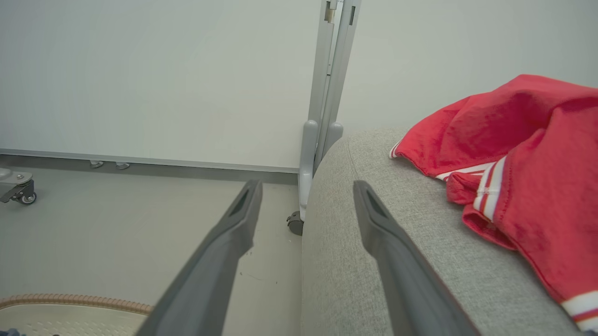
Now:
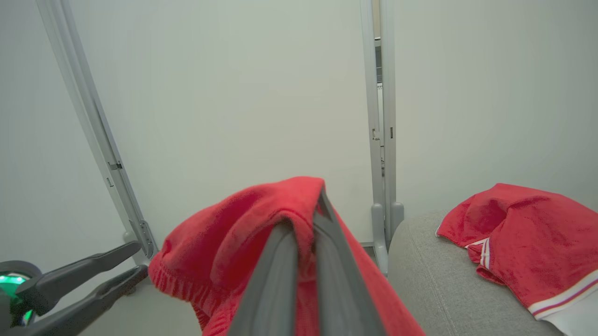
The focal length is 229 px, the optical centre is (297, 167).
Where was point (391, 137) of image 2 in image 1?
[350, 23]
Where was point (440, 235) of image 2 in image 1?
[398, 155]
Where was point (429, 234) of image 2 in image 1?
[378, 155]
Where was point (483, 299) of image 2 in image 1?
[472, 273]
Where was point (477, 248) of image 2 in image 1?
[467, 179]
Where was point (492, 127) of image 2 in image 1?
[472, 42]
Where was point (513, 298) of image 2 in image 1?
[528, 278]
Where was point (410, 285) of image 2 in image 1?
[336, 227]
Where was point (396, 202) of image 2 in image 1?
[335, 123]
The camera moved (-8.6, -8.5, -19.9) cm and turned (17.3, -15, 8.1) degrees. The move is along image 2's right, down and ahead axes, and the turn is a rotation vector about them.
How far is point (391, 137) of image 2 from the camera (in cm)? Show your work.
Match in image 1: (350, 23)
Lens distortion: small
Corrected for the turn = (350, 23) rotated by (-17.3, 15, -8.1) degrees = (391, 89)
Shift in y = 89 - 137 = -48 px
Pixels from centre = 89 - 167 = -78 px
Depth = (focal length * move down - pixels from centre * move ahead) / shift = (229 * (-8.5) - (-78) * (-19.9)) / (-48) = (-1946.5 - 1552.2) / (-48) = -3498.7 / (-48) = 72.9 cm
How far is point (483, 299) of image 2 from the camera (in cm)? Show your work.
Match in image 1: (472, 273)
Lens distortion: too large to triangulate
Depth by eye ≈ 28.5 cm
